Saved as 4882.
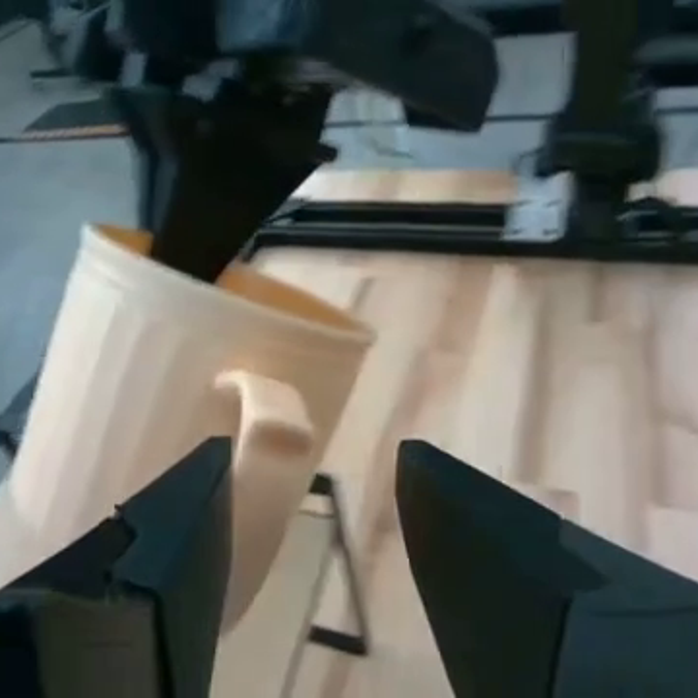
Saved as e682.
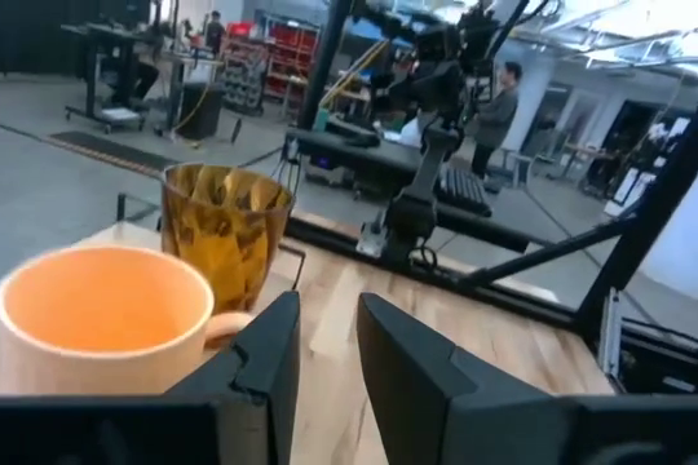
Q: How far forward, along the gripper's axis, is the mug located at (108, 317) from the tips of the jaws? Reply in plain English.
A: Roughly 9.2 cm.
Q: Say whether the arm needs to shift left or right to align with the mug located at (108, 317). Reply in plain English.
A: Easy: left.
